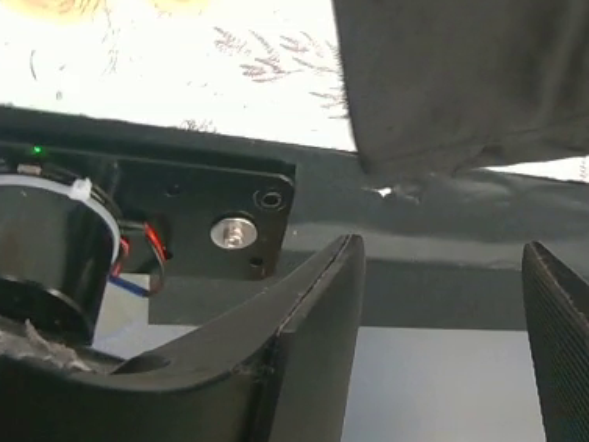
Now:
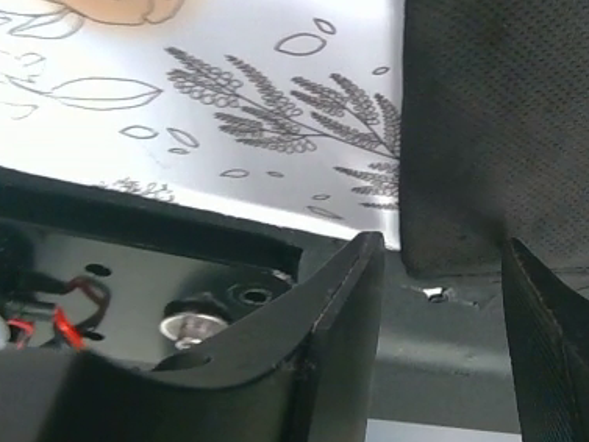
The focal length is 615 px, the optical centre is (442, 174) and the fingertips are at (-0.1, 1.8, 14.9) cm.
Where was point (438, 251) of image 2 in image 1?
[378, 142]
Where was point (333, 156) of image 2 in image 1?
[307, 85]
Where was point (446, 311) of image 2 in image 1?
[397, 206]
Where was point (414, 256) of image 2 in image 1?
[365, 150]
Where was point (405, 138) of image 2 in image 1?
[345, 66]
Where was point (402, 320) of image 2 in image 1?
[369, 219]
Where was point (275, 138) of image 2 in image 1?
[273, 76]
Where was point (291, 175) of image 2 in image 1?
[284, 101]
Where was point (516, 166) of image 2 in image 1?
[409, 76]
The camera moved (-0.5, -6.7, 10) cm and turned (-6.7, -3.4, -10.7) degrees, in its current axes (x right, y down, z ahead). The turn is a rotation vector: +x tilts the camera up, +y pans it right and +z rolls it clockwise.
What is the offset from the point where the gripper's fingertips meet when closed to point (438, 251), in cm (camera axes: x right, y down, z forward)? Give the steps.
Match in image 1: (378, 142)
Lens distortion: small
With the camera's turn undone = (378, 142) rotated by (6.7, 3.4, 10.7) degrees = (428, 62)
Disparity in y = 62 - 251 = -189 px
Pixels from centre = 62 - 174 = -112 px
Depth = (focal length · move down - pixels from centre · move ahead) / disparity = (615 · (-6.7) - (-112) · 10) / (-189) = (-4120.5 - (-1120)) / (-189) = -3000.5 / (-189) = 15.9 cm
Right of the camera = (x - centre x) · depth / focal length = (438 - 442) · 15.9 / 615 = -0.1 cm
Down from the camera = (y - centre y) · depth / focal length = (251 - 174) · 15.9 / 615 = 2.0 cm
From the fingertips = (right, down, depth) - fingertips = (-0.1, 2.0, 15.9) - (-0.1, 1.8, 14.9) = (0.0, 0.2, 1.0) cm
Between the fingers? yes
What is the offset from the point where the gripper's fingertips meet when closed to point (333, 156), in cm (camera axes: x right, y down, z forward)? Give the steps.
Match in image 1: (307, 85)
Lens distortion: small
With the camera's turn undone = (307, 85) rotated by (6.7, 3.4, 10.7) degrees = (367, -9)
Disparity in y = -9 - 156 = -165 px
Pixels from centre = -9 - 174 = -183 px
Depth = (focal length · move down - pixels from centre · move ahead) / disparity = (615 · (-6.7) - (-183) · 10) / (-165) = (-4120.5 - (-1830)) / (-165) = -2290.5 / (-165) = 13.9 cm
Right of the camera = (x - centre x) · depth / focal length = (333 - 442) · 13.9 / 615 = -2.5 cm
Down from the camera = (y - centre y) · depth / focal length = (156 - 174) · 13.9 / 615 = -0.4 cm
From the fingertips = (right, down, depth) - fingertips = (-2.5, -0.4, 13.9) - (-0.1, 1.8, 14.9) = (-2.4, -2.2, -1.0) cm
Between the fingers? no
